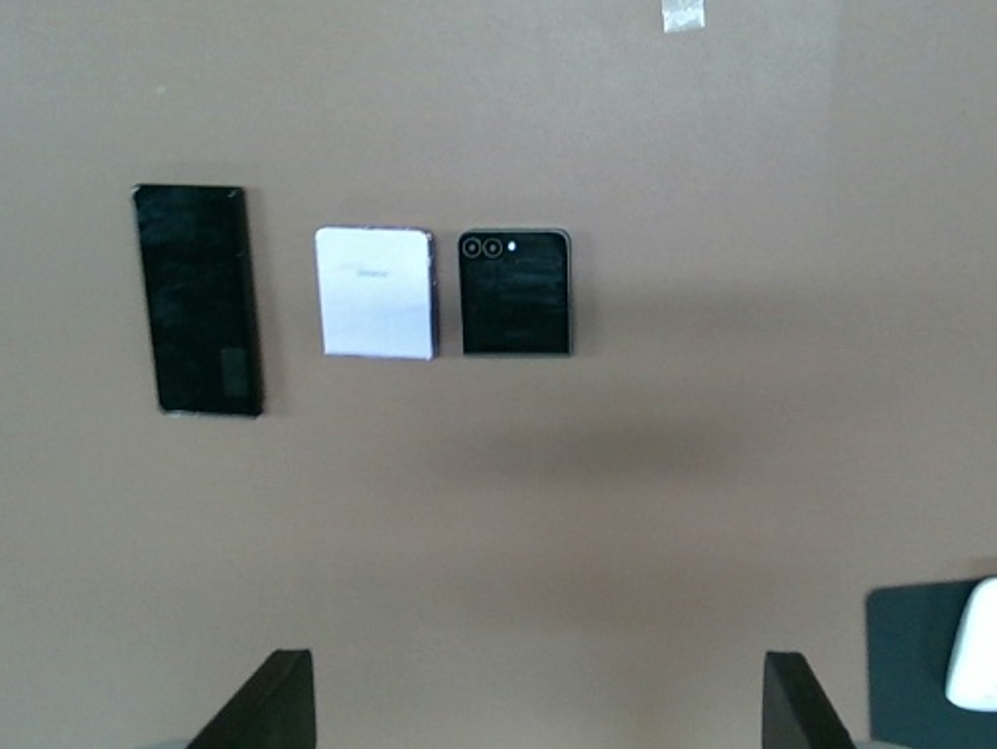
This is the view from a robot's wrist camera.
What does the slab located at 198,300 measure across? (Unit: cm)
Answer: 7.7 centimetres
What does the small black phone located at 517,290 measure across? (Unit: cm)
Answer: 7.2 centimetres
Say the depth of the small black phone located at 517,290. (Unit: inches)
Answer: 20.0 inches
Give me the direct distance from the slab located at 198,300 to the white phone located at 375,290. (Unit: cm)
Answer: 12.5 centimetres
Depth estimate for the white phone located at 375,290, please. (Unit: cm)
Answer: 49.9 centimetres
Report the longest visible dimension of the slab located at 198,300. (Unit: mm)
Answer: 158 millimetres
